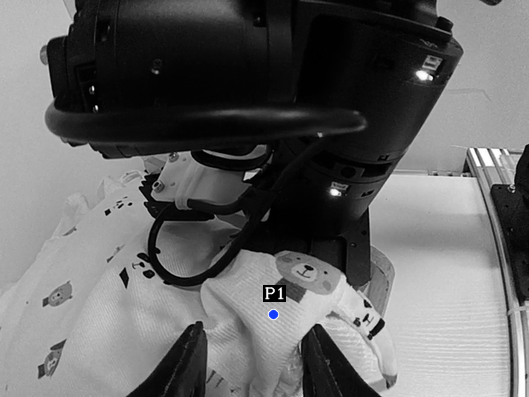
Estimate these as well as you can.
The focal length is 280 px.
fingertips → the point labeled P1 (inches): 0.5
